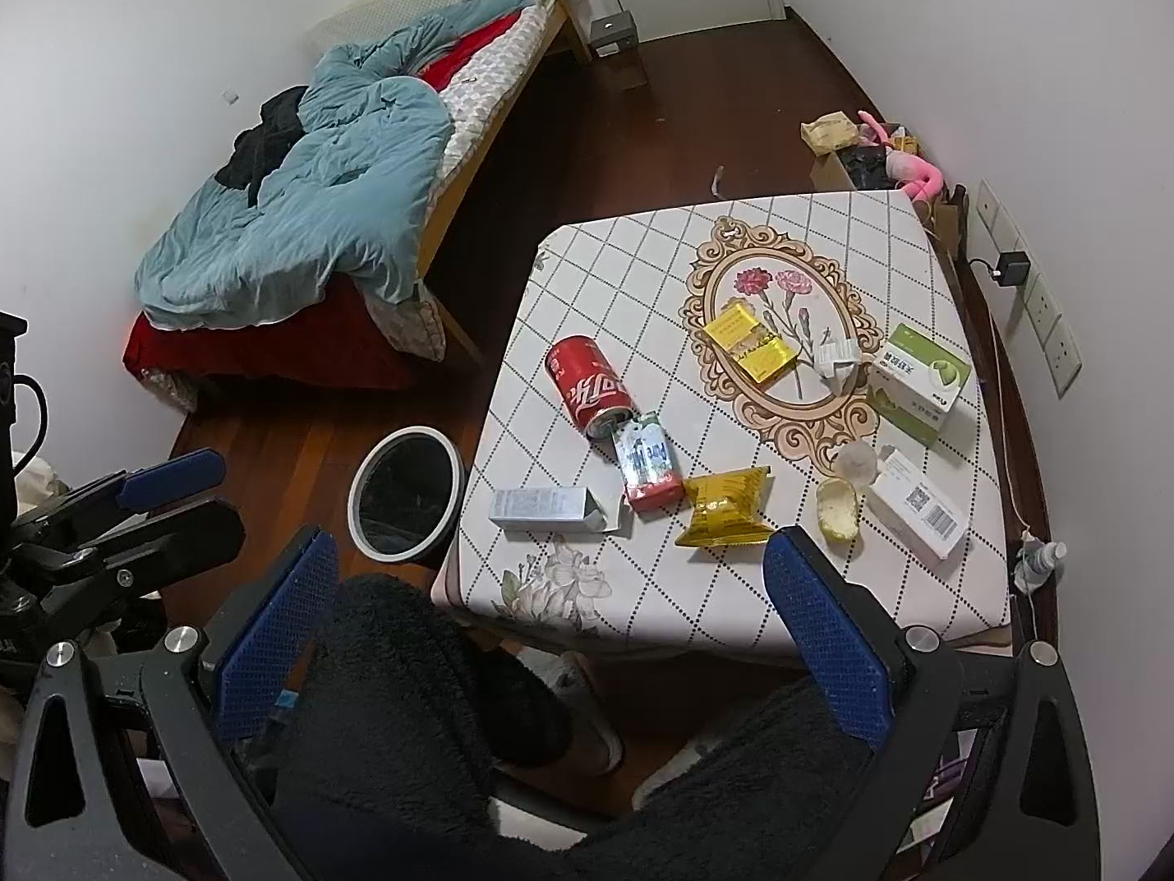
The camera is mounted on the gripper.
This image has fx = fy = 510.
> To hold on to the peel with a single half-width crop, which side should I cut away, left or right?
Left.
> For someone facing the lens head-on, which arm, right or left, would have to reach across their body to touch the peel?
Right.
